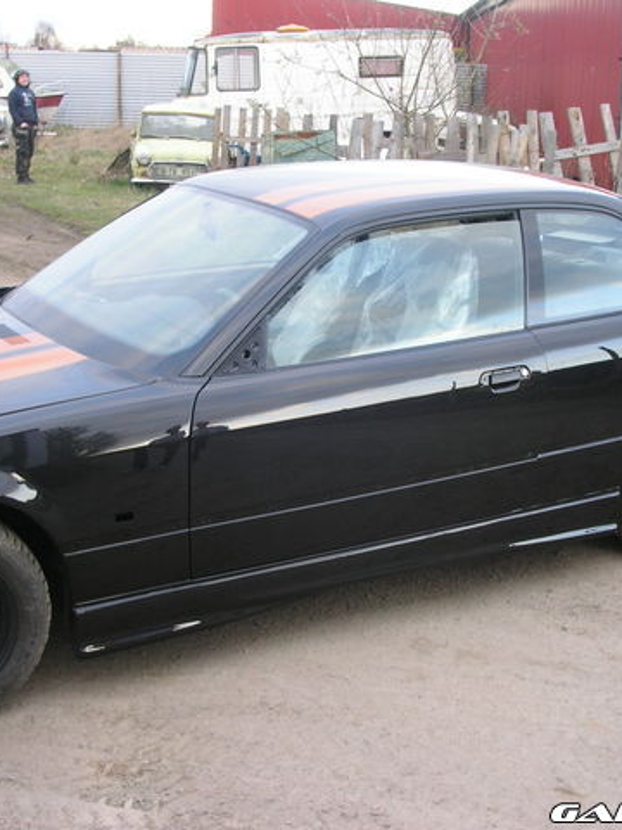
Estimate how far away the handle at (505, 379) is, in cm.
385.3
